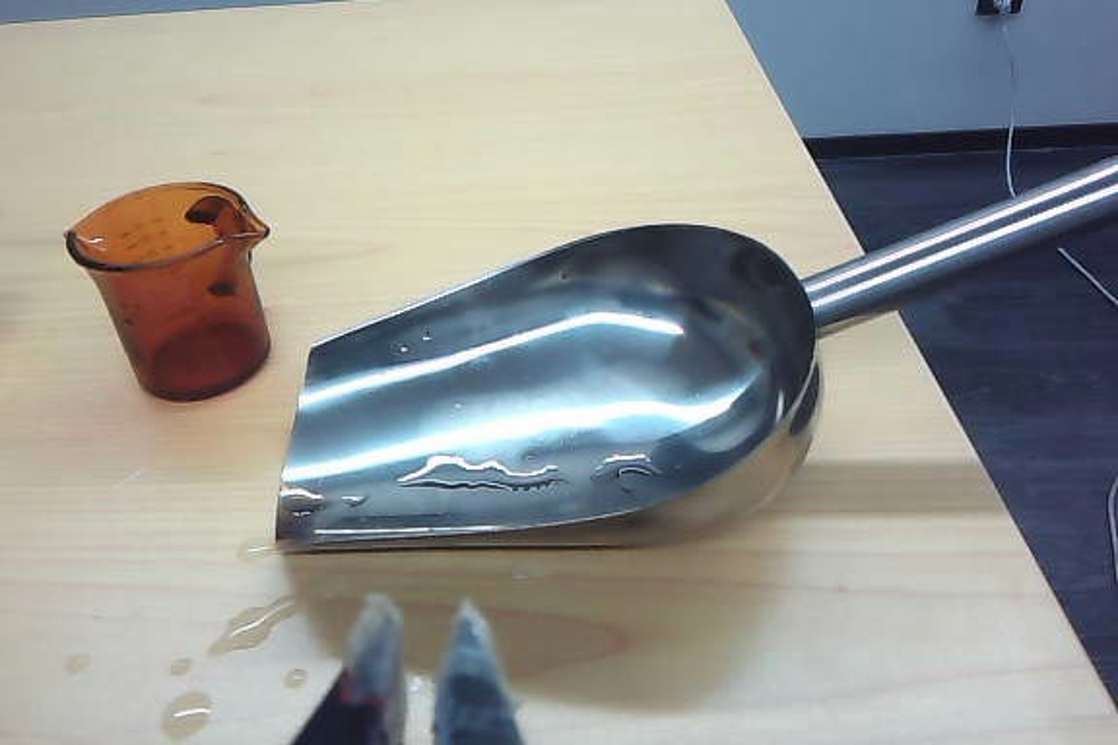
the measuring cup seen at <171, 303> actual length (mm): 79
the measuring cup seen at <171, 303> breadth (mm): 51
